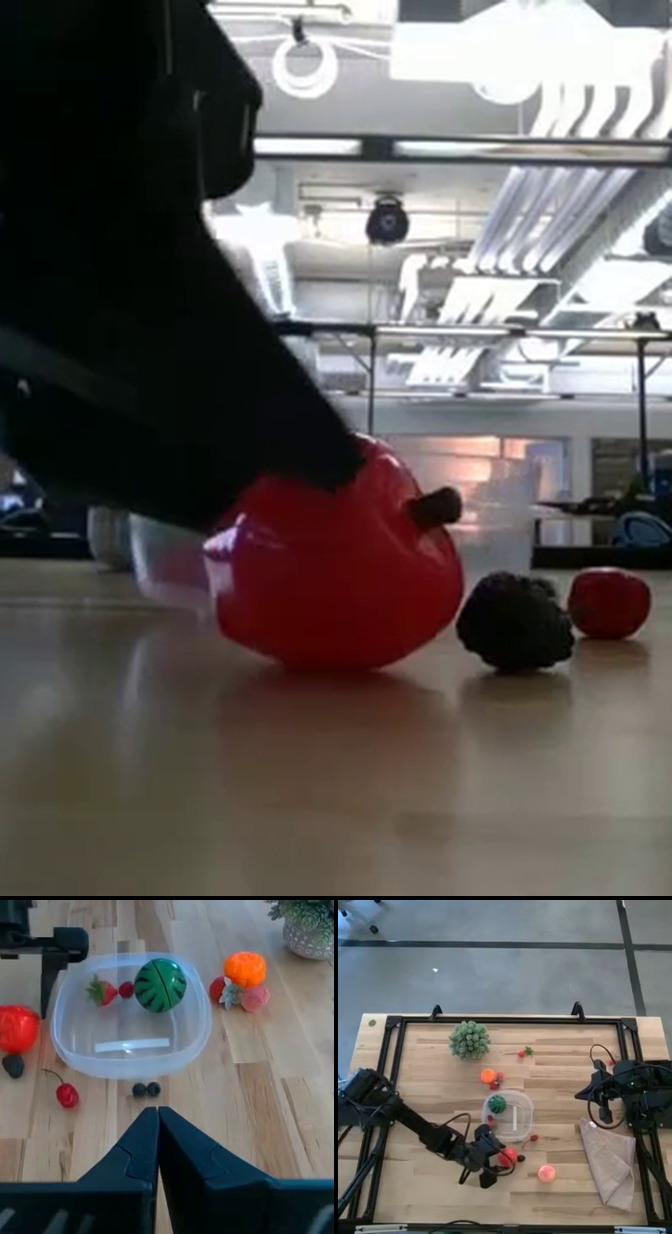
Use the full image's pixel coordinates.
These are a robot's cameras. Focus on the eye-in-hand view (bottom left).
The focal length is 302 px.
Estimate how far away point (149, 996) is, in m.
0.345
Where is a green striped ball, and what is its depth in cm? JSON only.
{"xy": [161, 983], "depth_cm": 33.6}
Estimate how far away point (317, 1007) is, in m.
0.381
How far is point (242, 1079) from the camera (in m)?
0.327
